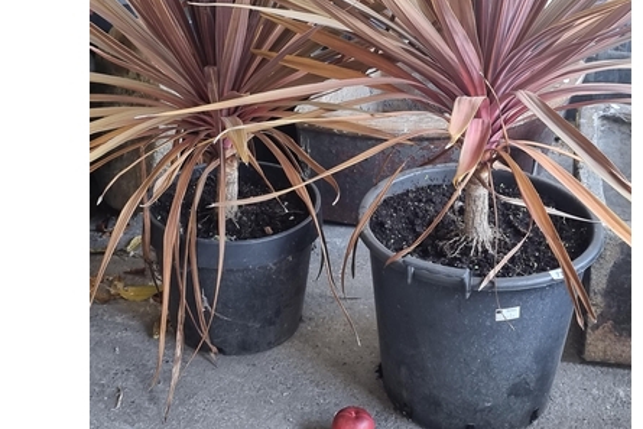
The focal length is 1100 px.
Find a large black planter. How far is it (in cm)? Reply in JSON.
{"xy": [470, 330], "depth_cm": 182.2}
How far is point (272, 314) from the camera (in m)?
2.13
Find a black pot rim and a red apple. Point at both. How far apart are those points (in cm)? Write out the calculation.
Black pot rim: at (465, 273), depth ≈ 176.3 cm
Red apple: at (353, 428), depth ≈ 186.0 cm
Difference in the image plane ≈ 32.6 cm
Depth difference = 186.0 − 176.3 = 9.7 cm
Distance = √(difference in the image plane² + depth difference²) = √(32.6² + 9.7²) = 34.0 cm
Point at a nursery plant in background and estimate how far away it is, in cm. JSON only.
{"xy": [211, 117], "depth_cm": 191.2}
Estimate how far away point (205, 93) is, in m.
1.91
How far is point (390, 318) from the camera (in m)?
1.91
